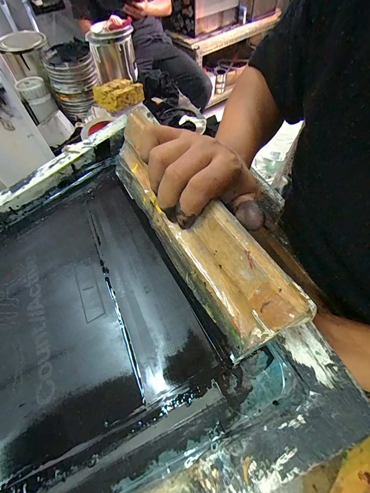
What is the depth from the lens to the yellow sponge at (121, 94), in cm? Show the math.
Edge pixels: (95, 102), (142, 88)
Physical size parallel to the image plane ≈ 11.3 cm
Size in pixels = √((142 - 95)² + (102 - 88)²) = 49 px
Focal length ≈ 230 px
Depth = focal length × physical size / size in pixels = 230 × 11.3 / 49 = 53.0 cm
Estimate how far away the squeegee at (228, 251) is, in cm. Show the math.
Edge pixels: (134, 108), (275, 336)
Physical size parallel to the image plane ≈ 25.4 cm
Size in pixels = √((275 - 134)² + (336 - 108)²) = 268 px
Depth = focal length × physical size / size in pixels = 230 × 25.4 / 268 = 21.8 cm
